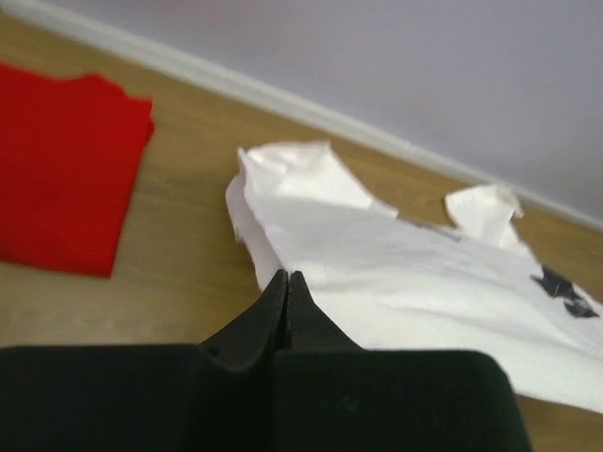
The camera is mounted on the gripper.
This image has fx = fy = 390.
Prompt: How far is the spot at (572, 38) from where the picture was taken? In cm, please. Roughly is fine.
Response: 42 centimeters

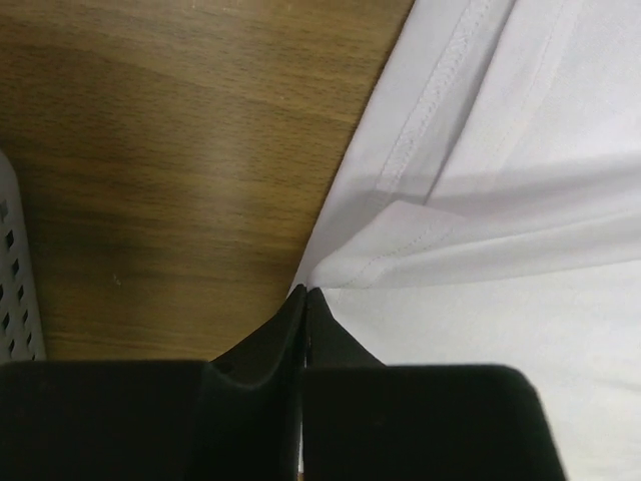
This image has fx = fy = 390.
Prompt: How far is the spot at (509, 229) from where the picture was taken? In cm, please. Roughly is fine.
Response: 15 centimeters

